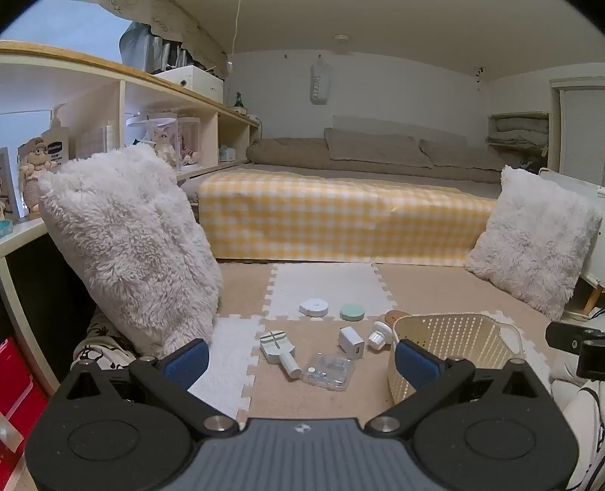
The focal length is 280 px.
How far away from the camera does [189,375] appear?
4.49 inches

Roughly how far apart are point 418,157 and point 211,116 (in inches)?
57.16

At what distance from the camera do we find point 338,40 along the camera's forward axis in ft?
4.708

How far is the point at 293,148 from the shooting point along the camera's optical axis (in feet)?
5.710

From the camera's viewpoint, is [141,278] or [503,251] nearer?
[141,278]

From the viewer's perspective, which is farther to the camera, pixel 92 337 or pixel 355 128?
pixel 355 128

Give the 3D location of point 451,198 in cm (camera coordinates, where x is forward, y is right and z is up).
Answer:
(73.7, 44.9, 23.1)

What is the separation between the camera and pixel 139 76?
44.1 cm

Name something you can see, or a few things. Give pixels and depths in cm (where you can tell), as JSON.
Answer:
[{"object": "cream perforated basket", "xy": [453, 347], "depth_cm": 40.9}, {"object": "white round case", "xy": [314, 307], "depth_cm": 58.0}, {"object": "white charger cube", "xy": [352, 342], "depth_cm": 44.4}, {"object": "green round tin", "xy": [352, 312], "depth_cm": 56.8}, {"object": "clear plastic packet", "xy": [328, 372]}]

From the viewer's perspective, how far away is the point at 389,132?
1957 mm

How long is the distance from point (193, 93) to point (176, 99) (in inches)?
3.92

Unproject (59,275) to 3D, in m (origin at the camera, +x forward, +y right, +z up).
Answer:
(0.334, -0.393, 0.001)

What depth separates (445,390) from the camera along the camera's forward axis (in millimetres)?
72

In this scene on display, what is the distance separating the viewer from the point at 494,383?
0.232ft

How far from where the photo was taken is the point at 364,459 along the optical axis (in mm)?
49

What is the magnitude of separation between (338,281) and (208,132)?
0.852m

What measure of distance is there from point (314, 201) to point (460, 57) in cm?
193.8

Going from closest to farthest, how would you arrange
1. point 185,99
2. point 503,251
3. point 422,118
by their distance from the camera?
1. point 503,251
2. point 185,99
3. point 422,118
